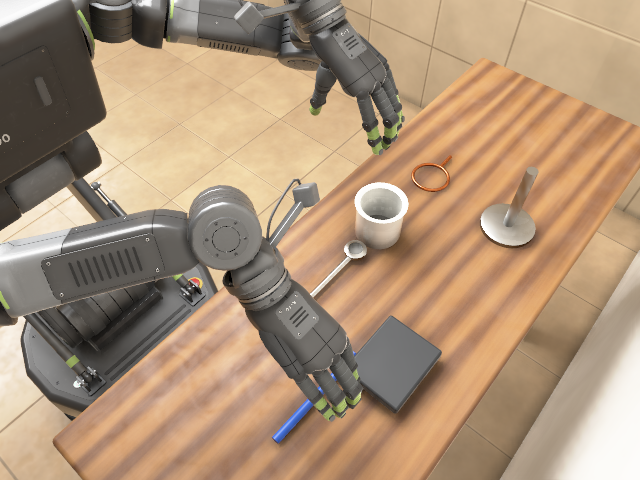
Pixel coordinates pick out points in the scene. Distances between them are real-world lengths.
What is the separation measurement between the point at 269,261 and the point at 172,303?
3.285ft

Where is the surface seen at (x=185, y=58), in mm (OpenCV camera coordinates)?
(-638, -861, 2507)

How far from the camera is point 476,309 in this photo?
31.44 inches

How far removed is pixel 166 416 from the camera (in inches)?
27.66

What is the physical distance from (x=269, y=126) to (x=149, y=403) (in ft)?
5.462

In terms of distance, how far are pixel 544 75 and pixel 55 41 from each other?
1.596 metres

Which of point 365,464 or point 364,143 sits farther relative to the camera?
point 364,143

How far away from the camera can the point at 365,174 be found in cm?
96.5

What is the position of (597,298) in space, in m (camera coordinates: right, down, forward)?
(0.908, 0.191, 1.730)

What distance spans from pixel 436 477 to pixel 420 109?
149.3 centimetres

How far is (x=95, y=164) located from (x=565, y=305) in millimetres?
1455

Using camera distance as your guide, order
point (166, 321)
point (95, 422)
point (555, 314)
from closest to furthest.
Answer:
point (95, 422) → point (166, 321) → point (555, 314)

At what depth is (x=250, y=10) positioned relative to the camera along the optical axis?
0.591m

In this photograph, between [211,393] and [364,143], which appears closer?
[211,393]

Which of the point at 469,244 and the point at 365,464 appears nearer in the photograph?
the point at 365,464

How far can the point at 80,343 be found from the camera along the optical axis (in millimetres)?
1363

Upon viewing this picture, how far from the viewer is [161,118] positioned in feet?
7.394

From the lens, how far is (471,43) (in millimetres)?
1932

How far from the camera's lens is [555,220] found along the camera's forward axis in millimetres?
901

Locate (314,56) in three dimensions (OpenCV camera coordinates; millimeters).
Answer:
(-9, -312, 899)

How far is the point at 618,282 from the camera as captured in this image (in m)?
1.767

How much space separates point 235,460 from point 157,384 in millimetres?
154

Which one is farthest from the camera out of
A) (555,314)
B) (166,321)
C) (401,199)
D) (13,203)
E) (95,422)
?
(555,314)
